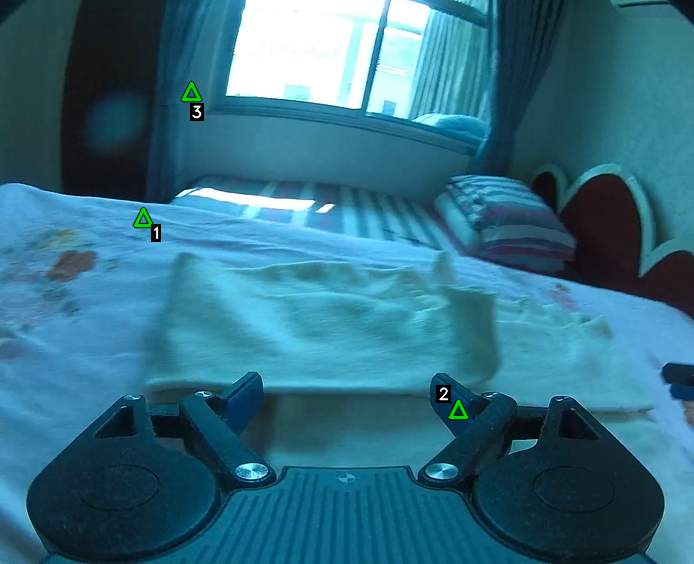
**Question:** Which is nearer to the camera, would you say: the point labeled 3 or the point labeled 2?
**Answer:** The point labeled 2, by the look of it.

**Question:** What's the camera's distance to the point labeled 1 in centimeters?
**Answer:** About 35.3 centimeters from the camera.

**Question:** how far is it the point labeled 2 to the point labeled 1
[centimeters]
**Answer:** I'd say 42.1 centimeters.

